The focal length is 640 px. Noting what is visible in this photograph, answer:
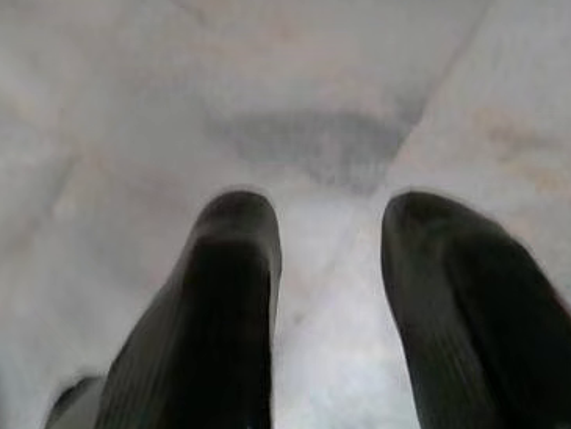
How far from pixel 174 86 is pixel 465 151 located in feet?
1.010

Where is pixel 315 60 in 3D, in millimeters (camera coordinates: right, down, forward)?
(31, -162, 661)

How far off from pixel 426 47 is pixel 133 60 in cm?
30.8

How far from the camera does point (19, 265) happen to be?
0.641 meters

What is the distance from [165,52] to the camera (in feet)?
2.161

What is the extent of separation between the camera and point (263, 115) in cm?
65.6

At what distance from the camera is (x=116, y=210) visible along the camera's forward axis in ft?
2.120

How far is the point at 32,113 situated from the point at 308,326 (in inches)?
14.38

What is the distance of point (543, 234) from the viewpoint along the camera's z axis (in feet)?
2.162

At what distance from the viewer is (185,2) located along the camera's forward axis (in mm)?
663

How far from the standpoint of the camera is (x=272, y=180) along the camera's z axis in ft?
2.137

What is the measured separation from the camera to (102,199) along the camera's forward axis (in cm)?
64.7

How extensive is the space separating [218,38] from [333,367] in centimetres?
35.7

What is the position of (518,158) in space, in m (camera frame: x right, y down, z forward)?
(0.236, -0.057, 0.662)

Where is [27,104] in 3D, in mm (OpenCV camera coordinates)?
(-276, -118, 653)

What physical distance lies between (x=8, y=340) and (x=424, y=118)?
48.4cm

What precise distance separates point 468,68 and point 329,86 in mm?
145

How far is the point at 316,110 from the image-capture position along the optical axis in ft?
2.157
